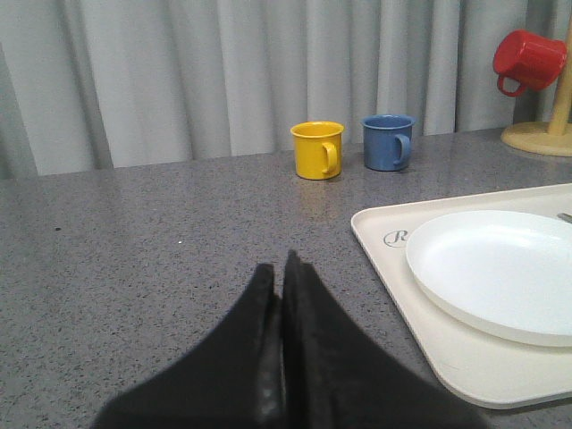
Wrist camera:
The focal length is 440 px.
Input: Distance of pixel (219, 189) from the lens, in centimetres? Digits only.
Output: 62.2
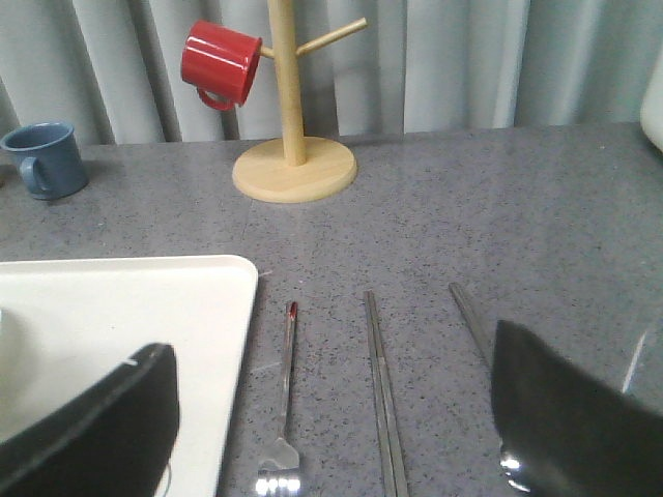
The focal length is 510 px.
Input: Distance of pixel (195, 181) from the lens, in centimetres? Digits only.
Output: 61.0
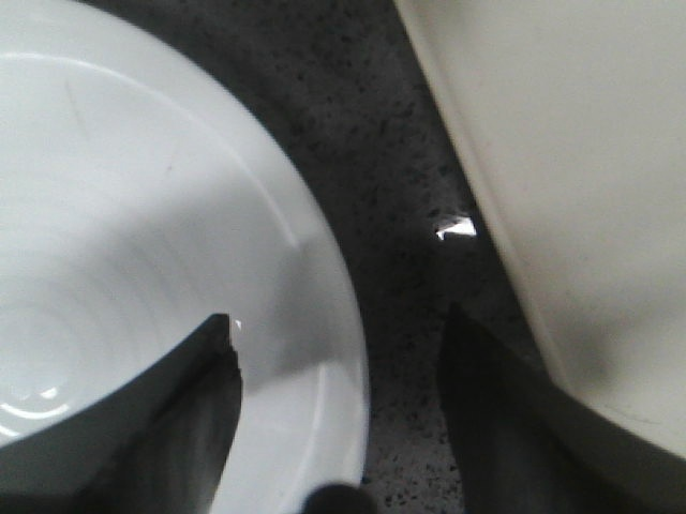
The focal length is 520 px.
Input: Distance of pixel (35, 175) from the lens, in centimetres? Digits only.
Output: 13.2
